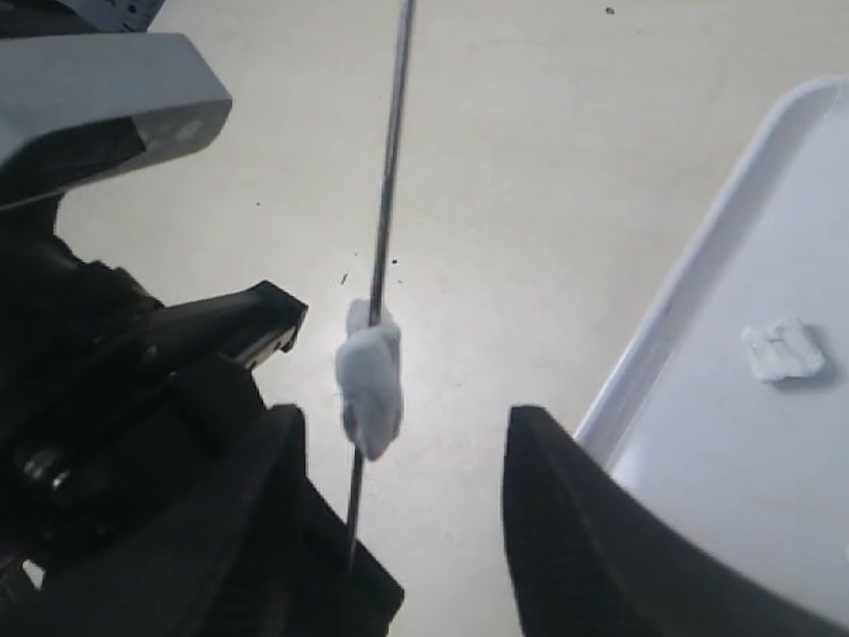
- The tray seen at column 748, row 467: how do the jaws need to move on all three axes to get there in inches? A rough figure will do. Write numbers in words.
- Right five inches; down four inches; forward five inches.
